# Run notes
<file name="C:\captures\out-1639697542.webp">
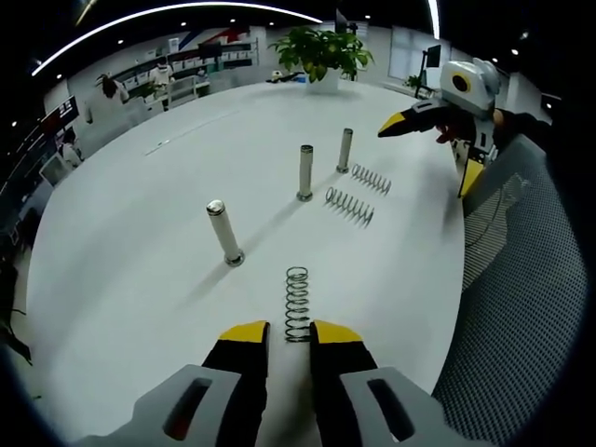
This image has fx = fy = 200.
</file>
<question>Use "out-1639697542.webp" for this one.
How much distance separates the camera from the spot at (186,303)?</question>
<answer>13.0 cm.</answer>
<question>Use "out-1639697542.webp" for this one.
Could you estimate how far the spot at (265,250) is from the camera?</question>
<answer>16.3 cm.</answer>
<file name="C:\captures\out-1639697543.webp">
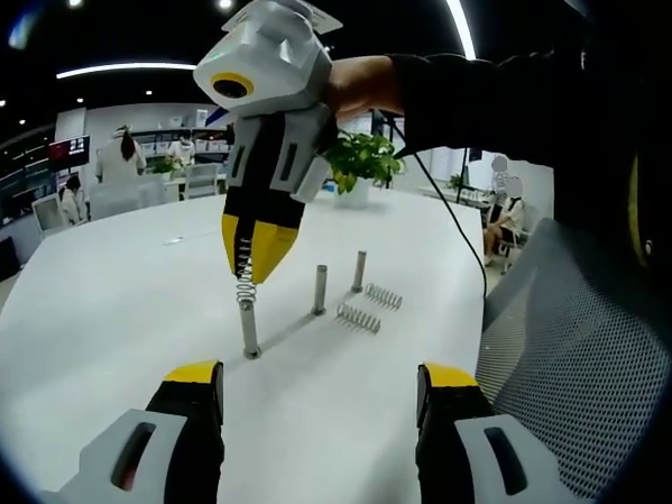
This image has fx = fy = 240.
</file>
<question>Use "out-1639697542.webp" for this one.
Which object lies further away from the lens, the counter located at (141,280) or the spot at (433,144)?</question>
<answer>The spot at (433,144).</answer>
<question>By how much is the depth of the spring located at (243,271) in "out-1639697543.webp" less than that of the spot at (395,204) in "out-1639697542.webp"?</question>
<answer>3.3 cm.</answer>
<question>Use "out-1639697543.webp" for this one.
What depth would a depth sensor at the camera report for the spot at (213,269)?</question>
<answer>34.9 cm.</answer>
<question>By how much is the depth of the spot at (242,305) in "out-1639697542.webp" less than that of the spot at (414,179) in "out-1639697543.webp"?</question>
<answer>465.1 cm.</answer>
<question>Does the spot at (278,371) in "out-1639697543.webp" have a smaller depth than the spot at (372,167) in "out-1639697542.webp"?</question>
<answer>Yes.</answer>
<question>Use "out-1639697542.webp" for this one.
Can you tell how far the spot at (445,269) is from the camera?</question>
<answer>14.5 cm.</answer>
